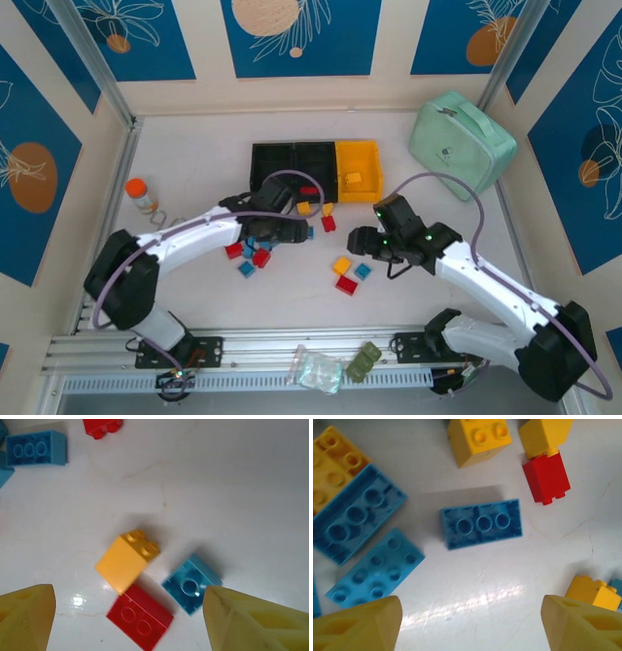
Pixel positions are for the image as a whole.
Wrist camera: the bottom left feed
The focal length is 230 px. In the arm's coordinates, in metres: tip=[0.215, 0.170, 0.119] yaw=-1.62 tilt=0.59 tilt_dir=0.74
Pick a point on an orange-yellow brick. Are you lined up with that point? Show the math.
Orange-yellow brick: at (126, 561)
Spot straight below the gripper: (184, 547)
Gap right in the picture ≈ -0.038 m
Gap up in the picture ≈ -0.009 m
Picture right, in the arm's axes = (cos(yaw), sin(yaw)) = (cos(-1.62), sin(-1.62)) = (-0.049, -0.999)
Picture up, in the arm's axes = (-sin(yaw), cos(yaw)) = (0.999, -0.049)
Move = gap right × picture right + gap up × picture up = -0.038 × (-0.049, -0.999) + (-0.009) × (0.999, -0.049) = (-0.007, 0.038) m
Target = tip + move = (0.215, 0.170) + (-0.007, 0.038) = (0.208, 0.208) m
Distance to move = √((-0.007)² + 0.038²) = 0.039 m
Lined up (within 0.02 m)? 0.039 ≥ 0.02, so no
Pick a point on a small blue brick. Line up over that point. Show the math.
Small blue brick: at (192, 583)
Spot straight below the gripper: (184, 547)
Gap right in the picture ≈ 0.010 m
Gap up in the picture ≈ -0.024 m
Picture right, in the arm's axes = (cos(yaw), sin(yaw)) = (cos(-1.62), sin(-1.62)) = (-0.049, -0.999)
Picture up, in the arm's axes = (-sin(yaw), cos(yaw)) = (0.999, -0.049)
Move = gap right × picture right + gap up × picture up = 0.010 × (-0.049, -0.999) + (-0.024) × (0.999, -0.049) = (-0.024, -0.009) m
Target = tip + move = (0.215, 0.170) + (-0.024, -0.009) = (0.191, 0.161) m
Distance to move = √((-0.024)² + (-0.009)²) = 0.026 m
Lined up before moving (within 0.02 m)? 0.026 ≥ 0.02, so no
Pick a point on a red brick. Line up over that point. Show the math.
Red brick: at (139, 617)
Spot straight below the gripper: (184, 547)
Gap right in the picture ≈ -0.031 m
Gap up in the picture ≈ -0.059 m
Picture right, in the arm's axes = (cos(yaw), sin(yaw)) = (cos(-1.62), sin(-1.62)) = (-0.049, -0.999)
Picture up, in the arm's axes = (-sin(yaw), cos(yaw)) = (0.999, -0.049)
Move = gap right × picture right + gap up × picture up = -0.031 × (-0.049, -0.999) + (-0.059) × (0.999, -0.049) = (-0.057, 0.034) m
Target = tip + move = (0.215, 0.170) + (-0.057, 0.034) = (0.158, 0.204) m
Distance to move = √((-0.057)² + 0.034²) = 0.066 m
Lined up before moving (within 0.02 m)? 0.066 ≥ 0.02, so no
